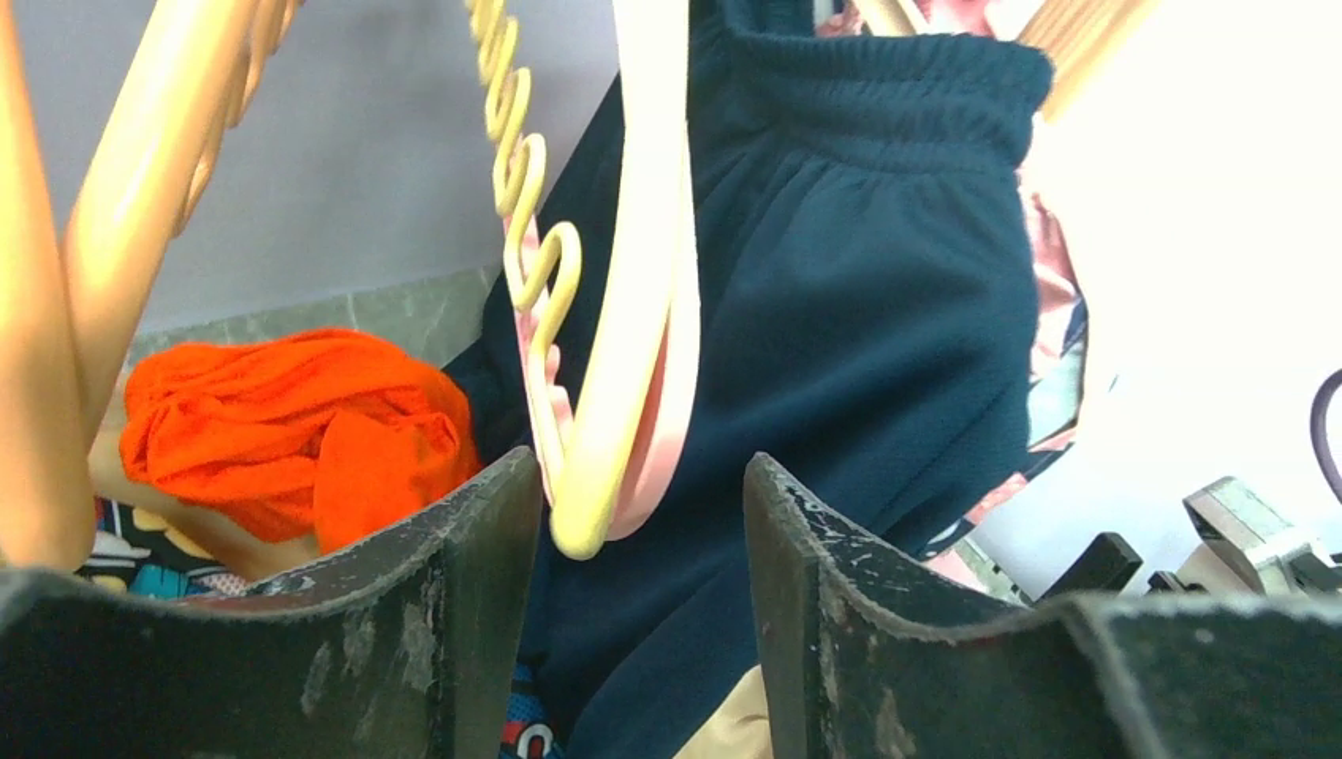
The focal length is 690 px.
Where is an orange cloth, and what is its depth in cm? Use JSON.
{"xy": [299, 434], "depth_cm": 45.0}
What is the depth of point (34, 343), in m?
0.09
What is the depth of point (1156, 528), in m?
0.73
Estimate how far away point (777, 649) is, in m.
0.11
